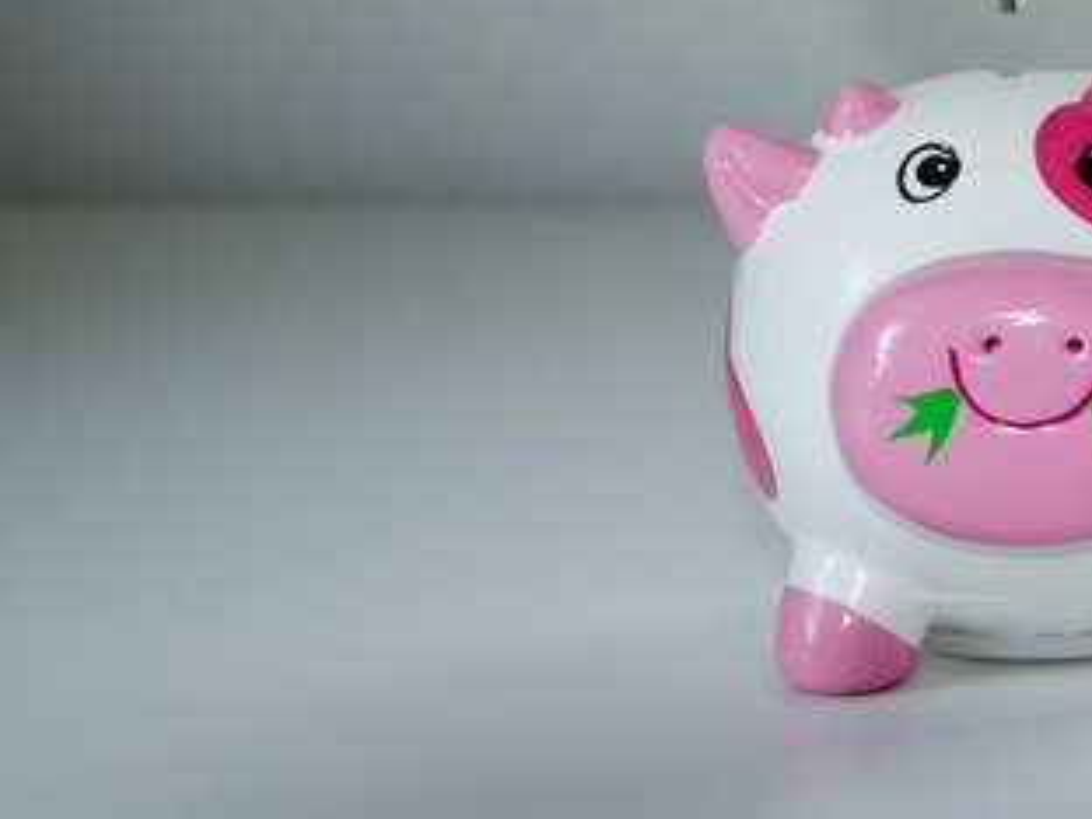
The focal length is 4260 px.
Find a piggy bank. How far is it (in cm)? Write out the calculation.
Position in the image: (1020, 369)
Edges: (985, 75), (1062, 656)
Apparent span = √((1062 - 985)² + (656 - 75)²) = 586 px
Physical span ≈ 6.8 cm
Depth = focal length × physical span / apparent span = 4260 × 6.8 / 586 = 49.4 cm
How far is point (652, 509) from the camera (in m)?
0.570
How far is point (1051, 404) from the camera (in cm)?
48.7
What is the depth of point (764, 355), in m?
0.505
